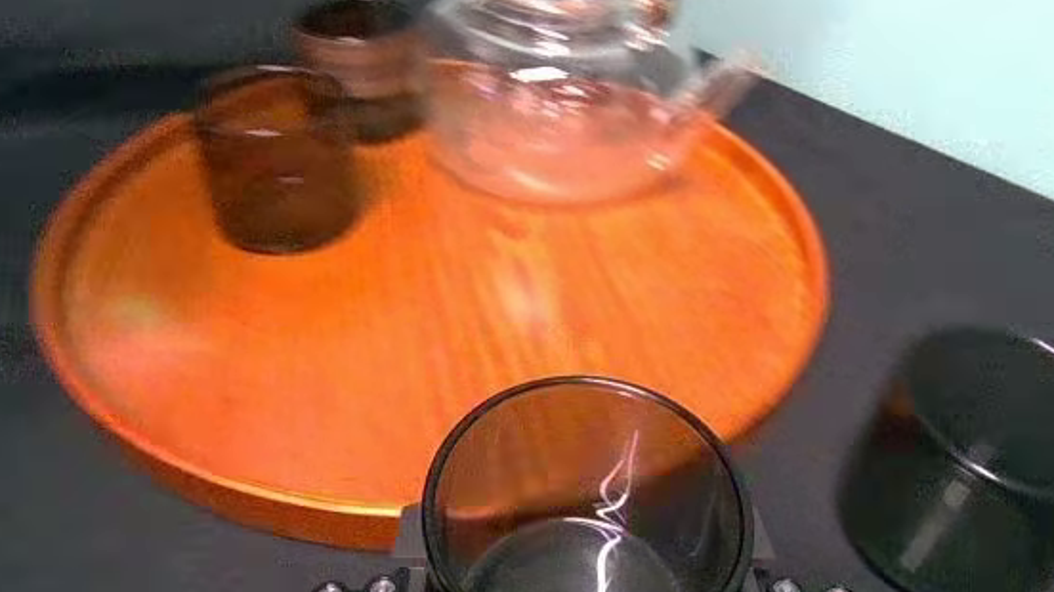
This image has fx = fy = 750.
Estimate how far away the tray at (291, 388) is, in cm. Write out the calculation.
Real span ≈ 29.2 cm
Edge pixels: (36, 327), (817, 341)
Apparent span = sqrt((817 - 36)^2 + (341 - 327)^2) = 781 px
Depth = focal length * real span / apparent span = 750 * 29.2 / 781 = 28.0 cm
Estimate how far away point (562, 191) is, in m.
0.36
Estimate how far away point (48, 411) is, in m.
0.26
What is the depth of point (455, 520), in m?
0.18
